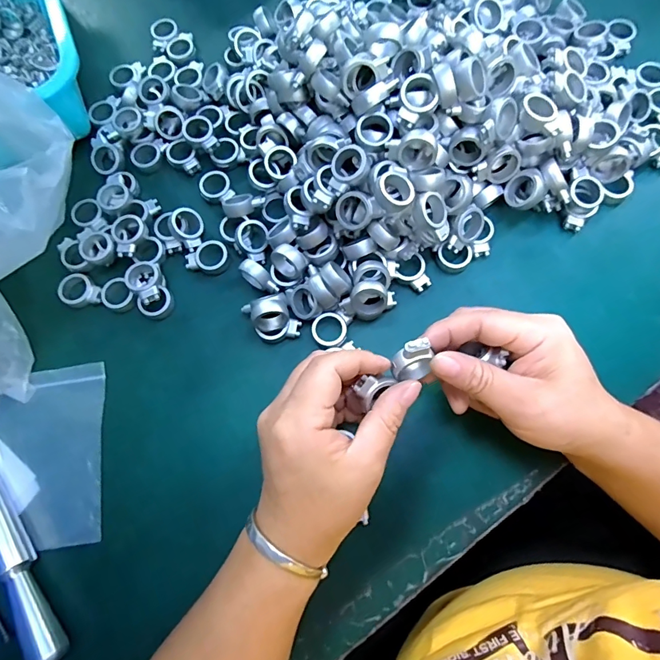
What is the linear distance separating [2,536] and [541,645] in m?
0.330

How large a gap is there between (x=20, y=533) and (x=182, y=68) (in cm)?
39.5

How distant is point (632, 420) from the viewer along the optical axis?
235 millimetres

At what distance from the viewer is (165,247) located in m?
0.333

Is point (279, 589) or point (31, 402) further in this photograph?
point (31, 402)

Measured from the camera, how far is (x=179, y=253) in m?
0.336

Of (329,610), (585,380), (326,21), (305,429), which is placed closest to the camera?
(305,429)

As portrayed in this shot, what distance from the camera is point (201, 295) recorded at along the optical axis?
329mm

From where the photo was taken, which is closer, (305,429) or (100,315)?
(305,429)

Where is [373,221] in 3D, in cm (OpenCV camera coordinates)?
(3.1, -7.7, 29.4)

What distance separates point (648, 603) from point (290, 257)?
0.283 metres

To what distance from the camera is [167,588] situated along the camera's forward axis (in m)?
0.270

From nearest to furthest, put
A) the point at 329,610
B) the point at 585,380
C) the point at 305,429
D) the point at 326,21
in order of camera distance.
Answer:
the point at 305,429, the point at 585,380, the point at 329,610, the point at 326,21

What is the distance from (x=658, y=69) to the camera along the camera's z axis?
35.3 centimetres

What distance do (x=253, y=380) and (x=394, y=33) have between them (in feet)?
0.848

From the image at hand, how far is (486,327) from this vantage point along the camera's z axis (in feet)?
0.768

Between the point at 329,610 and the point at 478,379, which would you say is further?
the point at 329,610

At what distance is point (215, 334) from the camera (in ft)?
1.047

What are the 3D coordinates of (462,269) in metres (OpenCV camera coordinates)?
(0.103, -0.047, 0.322)

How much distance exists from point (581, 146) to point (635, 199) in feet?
0.247

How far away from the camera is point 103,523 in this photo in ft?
0.928

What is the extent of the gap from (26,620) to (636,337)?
0.451 m

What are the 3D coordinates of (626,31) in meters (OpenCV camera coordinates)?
(0.263, -0.265, 0.368)
